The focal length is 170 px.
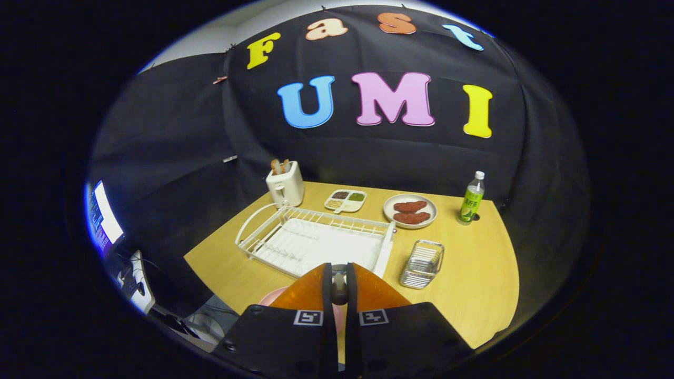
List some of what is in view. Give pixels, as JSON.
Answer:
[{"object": "pink plate", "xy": [274, 297]}, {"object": "spoon", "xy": [339, 285]}, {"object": "small metal mesh basket", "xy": [422, 263]}, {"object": "white wire dish rack", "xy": [316, 241]}, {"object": "table", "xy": [473, 294]}]

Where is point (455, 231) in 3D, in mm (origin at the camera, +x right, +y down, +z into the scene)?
(379, 133, 474)

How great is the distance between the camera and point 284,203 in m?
0.688

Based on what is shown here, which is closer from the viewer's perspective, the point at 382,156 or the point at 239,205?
the point at 382,156

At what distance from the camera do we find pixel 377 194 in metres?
0.749

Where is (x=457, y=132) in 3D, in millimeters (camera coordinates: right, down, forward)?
(512, -321, 587)

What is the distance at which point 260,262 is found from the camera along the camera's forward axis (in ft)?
1.460

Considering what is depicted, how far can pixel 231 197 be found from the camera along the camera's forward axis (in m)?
1.024

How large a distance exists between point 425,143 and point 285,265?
76.2 centimetres

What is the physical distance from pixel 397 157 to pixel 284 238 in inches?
24.42

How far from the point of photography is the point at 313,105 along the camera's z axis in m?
0.731

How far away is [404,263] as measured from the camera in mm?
402

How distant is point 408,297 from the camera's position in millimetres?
304

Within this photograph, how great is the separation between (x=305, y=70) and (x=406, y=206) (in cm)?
86.9

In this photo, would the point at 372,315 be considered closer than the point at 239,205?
Yes

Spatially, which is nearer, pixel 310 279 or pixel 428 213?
pixel 310 279

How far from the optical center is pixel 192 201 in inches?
30.36

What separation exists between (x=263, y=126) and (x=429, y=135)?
911 mm
